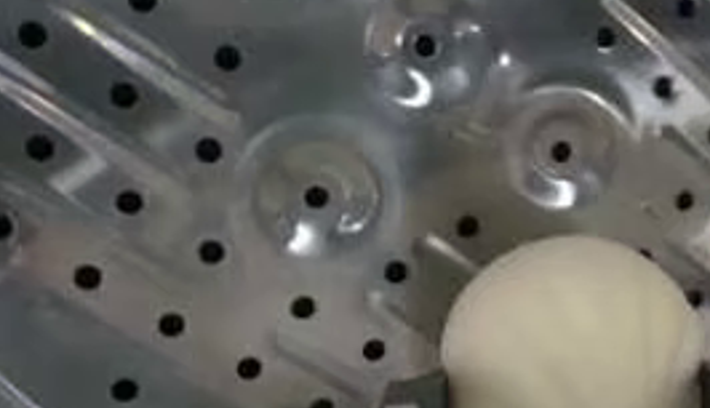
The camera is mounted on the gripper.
Which of these two is further from the camera: the surface at x=332, y=329, the baozi at pixel x=569, y=345?

Measured from the camera, the farther of the surface at x=332, y=329 and the baozi at pixel x=569, y=345 is the surface at x=332, y=329.

Compute the depth of the surface at x=433, y=233 in camera coordinates. Report lengths in inches.

Seen from the camera, the surface at x=433, y=233 lies at a depth of 10.2 in.

Work out how far the shiny perforated basket at pixel x=214, y=84 is from the surface at x=73, y=196. Report lengths in inches.

Going straight from the shiny perforated basket at pixel x=214, y=84 to the surface at x=73, y=196 covers 1.8 in.

Does the gap between the lens and the shiny perforated basket at pixel x=214, y=84 exceed 4 in?

Yep

What's the length of the vector from the baozi at pixel x=569, y=345 to the surface at x=433, y=233 in inches?

The surface at x=433, y=233 lies at a distance from the baozi at pixel x=569, y=345 of about 2.2 in.

So how far away from us is the surface at x=84, y=260 in this picture in inches?

The camera sees the surface at x=84, y=260 at a depth of 9.8 in.

distance from camera to the surface at x=657, y=337 in inches?

The distance between the lens and the surface at x=657, y=337 is 8.7 in.

